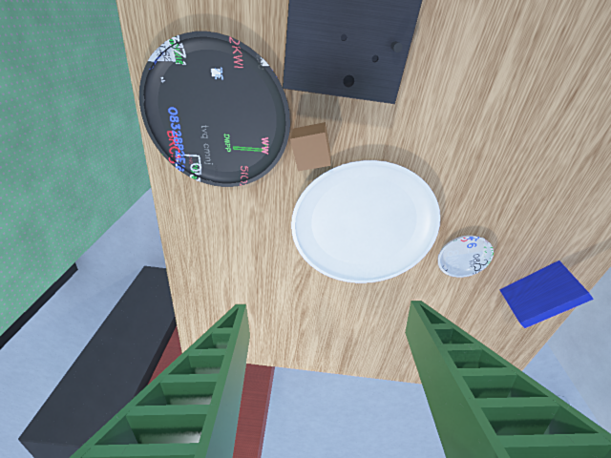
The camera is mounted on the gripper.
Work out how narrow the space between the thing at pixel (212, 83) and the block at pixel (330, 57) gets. 0.6 cm
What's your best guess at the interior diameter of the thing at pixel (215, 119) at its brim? 13.5 cm
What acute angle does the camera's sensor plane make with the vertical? 56°
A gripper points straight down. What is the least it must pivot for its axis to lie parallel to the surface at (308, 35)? 90°
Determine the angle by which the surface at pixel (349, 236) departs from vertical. 90°
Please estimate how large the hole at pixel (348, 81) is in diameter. 0.9 cm
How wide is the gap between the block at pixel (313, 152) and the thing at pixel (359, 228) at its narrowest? 1.1 cm
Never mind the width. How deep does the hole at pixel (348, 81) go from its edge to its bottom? 0.9 cm
